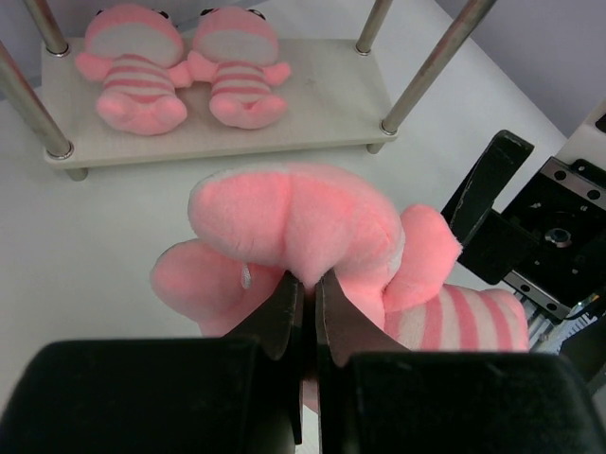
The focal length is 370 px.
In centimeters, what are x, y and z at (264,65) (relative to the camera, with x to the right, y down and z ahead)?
(-5.9, -22.0, 50.0)

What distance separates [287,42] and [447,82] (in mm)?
350

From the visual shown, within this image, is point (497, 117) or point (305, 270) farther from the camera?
point (497, 117)

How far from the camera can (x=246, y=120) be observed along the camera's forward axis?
0.489m

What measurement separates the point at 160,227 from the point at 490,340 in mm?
460

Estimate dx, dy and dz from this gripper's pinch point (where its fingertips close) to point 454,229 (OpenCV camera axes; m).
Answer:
(0.089, -0.018, 0.077)

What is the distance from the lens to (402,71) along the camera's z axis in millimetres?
730

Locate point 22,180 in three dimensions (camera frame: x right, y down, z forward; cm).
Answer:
(-38.5, -6.4, 49.3)

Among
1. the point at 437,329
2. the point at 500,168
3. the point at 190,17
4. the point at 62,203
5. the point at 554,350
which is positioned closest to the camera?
the point at 437,329

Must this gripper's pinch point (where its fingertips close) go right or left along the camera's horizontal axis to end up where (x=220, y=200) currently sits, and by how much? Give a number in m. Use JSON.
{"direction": "left", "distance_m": 0.032}

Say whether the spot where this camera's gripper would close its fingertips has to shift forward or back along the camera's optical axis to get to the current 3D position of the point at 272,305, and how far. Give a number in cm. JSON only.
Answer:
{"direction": "back", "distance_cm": 4.9}

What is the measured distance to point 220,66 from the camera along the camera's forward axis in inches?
18.88

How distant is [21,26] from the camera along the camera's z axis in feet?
1.583

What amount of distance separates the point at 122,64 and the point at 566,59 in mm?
802

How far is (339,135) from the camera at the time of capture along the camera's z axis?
1.845 ft

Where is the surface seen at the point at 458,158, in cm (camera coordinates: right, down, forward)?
(28.1, -12.9, 68.6)

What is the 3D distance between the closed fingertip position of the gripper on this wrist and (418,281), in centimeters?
4.9

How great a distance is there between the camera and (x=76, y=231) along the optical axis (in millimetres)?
488

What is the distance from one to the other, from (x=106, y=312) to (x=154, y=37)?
35.0 cm

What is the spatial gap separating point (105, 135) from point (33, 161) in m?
0.124

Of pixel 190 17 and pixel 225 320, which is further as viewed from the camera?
pixel 190 17

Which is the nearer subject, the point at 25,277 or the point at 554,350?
the point at 25,277

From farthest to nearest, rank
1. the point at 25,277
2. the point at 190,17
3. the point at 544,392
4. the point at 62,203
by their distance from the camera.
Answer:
the point at 190,17, the point at 62,203, the point at 25,277, the point at 544,392

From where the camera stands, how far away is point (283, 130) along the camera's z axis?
54.2 cm

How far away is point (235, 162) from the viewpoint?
57.5 centimetres

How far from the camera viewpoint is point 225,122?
1.582 feet
